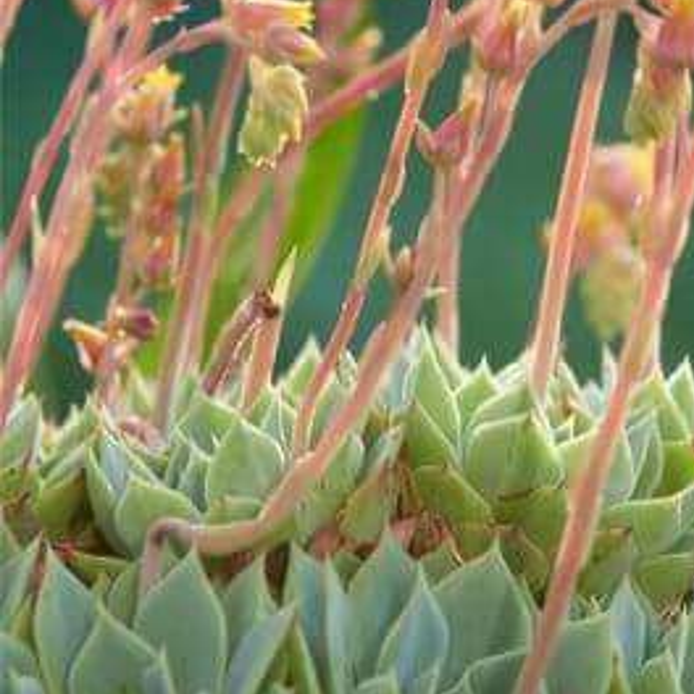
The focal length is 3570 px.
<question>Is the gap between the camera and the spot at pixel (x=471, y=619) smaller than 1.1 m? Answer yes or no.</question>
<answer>yes</answer>
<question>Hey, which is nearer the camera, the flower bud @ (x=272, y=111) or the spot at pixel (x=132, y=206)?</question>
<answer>the flower bud @ (x=272, y=111)</answer>
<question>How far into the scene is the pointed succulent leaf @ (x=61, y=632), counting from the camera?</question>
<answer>roughly 0.664 m</answer>
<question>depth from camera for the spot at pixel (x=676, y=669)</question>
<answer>roughly 0.670 m</answer>
